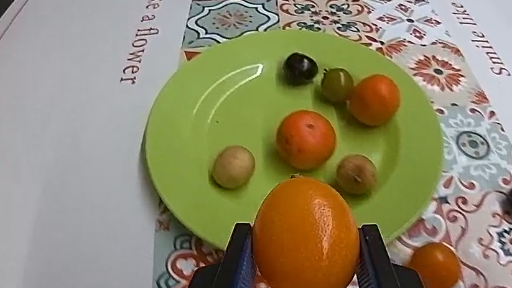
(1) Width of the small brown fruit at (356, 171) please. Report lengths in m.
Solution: 0.027
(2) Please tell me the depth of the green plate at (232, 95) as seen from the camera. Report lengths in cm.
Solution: 31.0
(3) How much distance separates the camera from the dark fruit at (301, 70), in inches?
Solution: 12.2
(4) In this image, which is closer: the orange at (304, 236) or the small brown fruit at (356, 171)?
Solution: orange
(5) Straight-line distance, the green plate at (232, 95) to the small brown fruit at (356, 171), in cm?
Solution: 12.7
